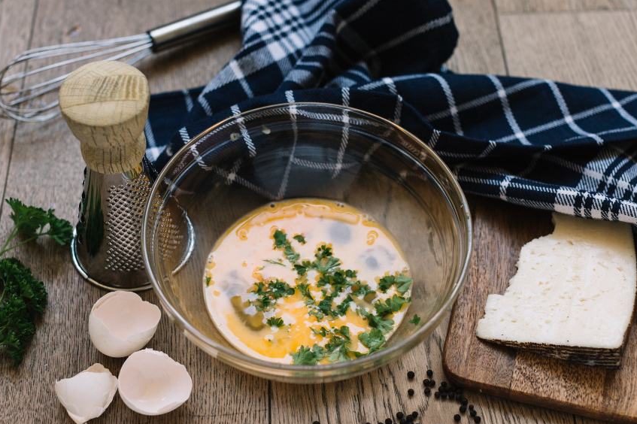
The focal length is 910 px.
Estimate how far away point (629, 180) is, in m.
0.633
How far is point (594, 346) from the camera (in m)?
0.566
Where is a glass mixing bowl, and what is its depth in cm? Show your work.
Location: (304, 171)
Edges: (144, 216), (469, 213)
Span in the image = sqrt((469 - 144)**2 + (216 - 213)**2) = 325 px
Real span ~ 22.4 cm
Depth = focal length * real span / span in the image = 910 * 22.4 / 325 = 62.7 cm
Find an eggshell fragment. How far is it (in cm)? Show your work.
Location: (153, 383)
Edges: (119, 374), (190, 391)
Span in the image = sqrt((190 - 119)**2 + (391 - 374)**2) = 73 px
Real span ~ 4.5 cm
Depth = focal length * real span / span in the image = 910 * 4.5 / 73 = 56.1 cm
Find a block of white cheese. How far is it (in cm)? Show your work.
Location: (568, 294)
Edges: (507, 345), (632, 237)
Span in the image = sqrt((632 - 507)**2 + (345 - 237)**2) = 165 px
Real span ~ 10.8 cm
Depth = focal length * real span / span in the image = 910 * 10.8 / 165 = 59.6 cm
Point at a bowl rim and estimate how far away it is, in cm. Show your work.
Location: (301, 367)
Edges: (150, 277), (470, 264)
Span in the image = sqrt((470 - 150)**2 + (277 - 264)**2) = 320 px
Real span ~ 18.6 cm
Depth = focal length * real span / span in the image = 910 * 18.6 / 320 = 52.9 cm
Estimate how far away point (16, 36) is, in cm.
74.5
